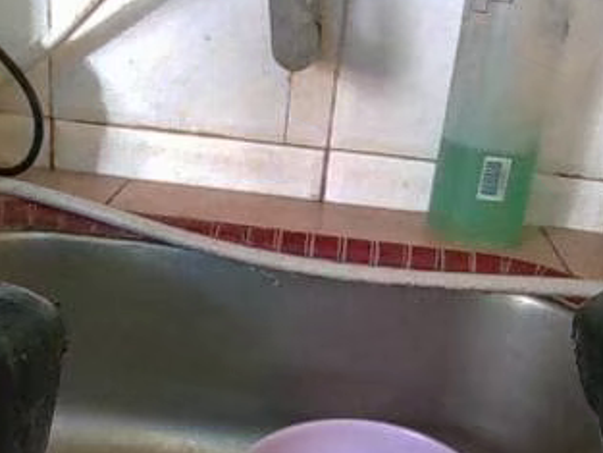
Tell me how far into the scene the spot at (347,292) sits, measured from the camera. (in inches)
It's roughly 17.8 in from the lens.
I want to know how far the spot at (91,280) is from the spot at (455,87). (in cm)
roughly 24.9 cm
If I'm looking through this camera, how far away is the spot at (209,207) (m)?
The depth is 0.503 m.
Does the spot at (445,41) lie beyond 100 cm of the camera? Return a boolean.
false
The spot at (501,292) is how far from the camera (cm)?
44.2 cm or so.
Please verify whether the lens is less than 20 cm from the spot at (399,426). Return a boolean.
false
